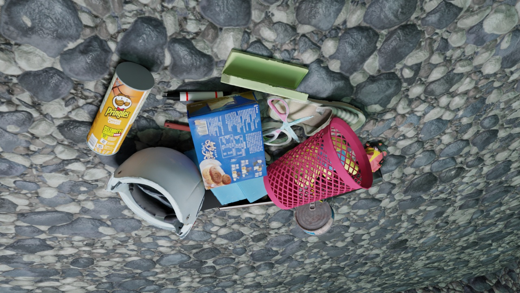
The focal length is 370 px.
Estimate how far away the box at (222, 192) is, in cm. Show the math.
Edges: (184, 153), (264, 186)
True size parallel to the image plane ~ 22.9 cm
Apparent size = sqrt((264 - 184)**2 + (186 - 153)**2) = 87 px
Distance = focal length * true size / apparent size = 370 * 22.9 / 87 = 97.4 cm
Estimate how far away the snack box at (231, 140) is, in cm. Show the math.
Edges: (219, 97), (238, 182)
True size parallel to the image plane ~ 19.9 cm
Apparent size = sqrt((238 - 219)**2 + (182 - 97)**2) = 87 px
Distance = focal length * true size / apparent size = 370 * 19.9 / 87 = 84.6 cm
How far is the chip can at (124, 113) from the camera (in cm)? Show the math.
Edges: (140, 65), (96, 153)
True size parallel to the image plane ~ 20.5 cm
Apparent size = sqrt((140 - 96)**2 + (153 - 65)**2) = 98 px
Distance = focal length * true size / apparent size = 370 * 20.5 / 98 = 77.4 cm
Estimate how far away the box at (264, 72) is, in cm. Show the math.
Edges: (221, 74), (308, 94)
True size parallel to the image plane ~ 19.2 cm
Apparent size = sqrt((308 - 221)**2 + (94 - 74)**2) = 89 px
Distance = focal length * true size / apparent size = 370 * 19.2 / 89 = 79.8 cm
